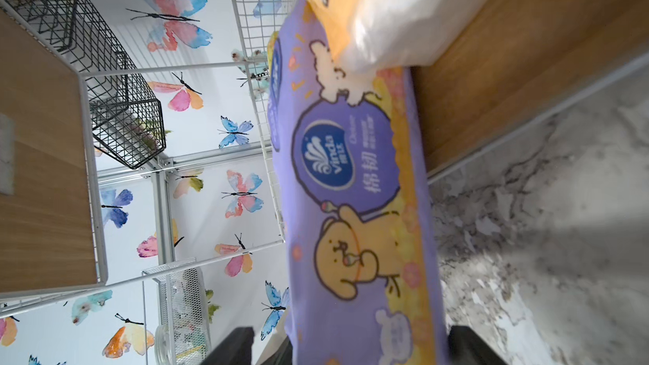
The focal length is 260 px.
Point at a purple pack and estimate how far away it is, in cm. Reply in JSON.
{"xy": [366, 330], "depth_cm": 8.2}
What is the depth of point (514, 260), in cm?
10.5
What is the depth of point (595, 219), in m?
0.076
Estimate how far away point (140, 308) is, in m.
0.679
